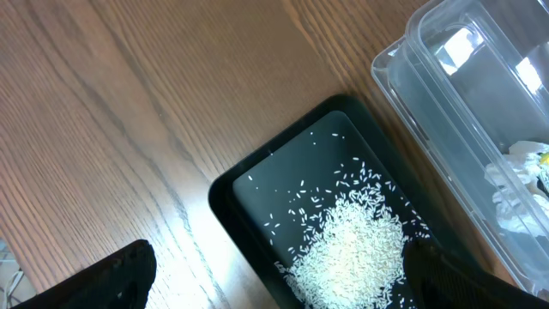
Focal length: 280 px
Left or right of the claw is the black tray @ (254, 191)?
left
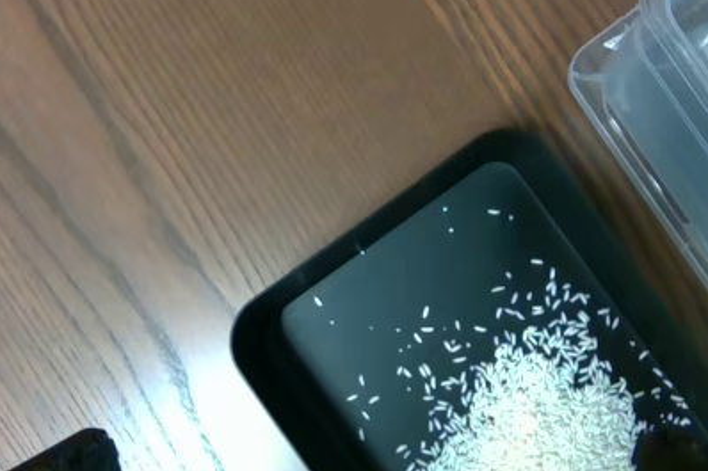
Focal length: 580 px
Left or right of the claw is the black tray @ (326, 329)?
left
